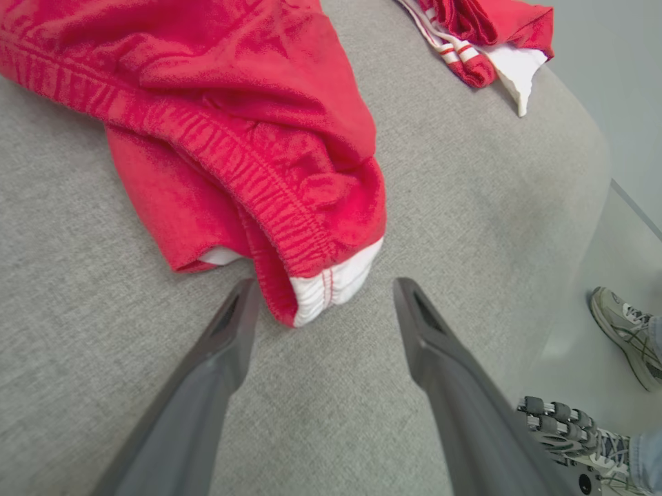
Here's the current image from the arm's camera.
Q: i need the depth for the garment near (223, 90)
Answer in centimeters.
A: 12 cm
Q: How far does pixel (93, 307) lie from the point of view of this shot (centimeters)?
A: 12 cm
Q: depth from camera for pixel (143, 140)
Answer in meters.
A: 0.13 m
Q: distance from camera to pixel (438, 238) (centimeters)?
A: 21 cm
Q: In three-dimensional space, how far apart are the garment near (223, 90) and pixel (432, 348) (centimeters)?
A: 11 cm
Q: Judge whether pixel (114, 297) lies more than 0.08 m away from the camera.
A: yes
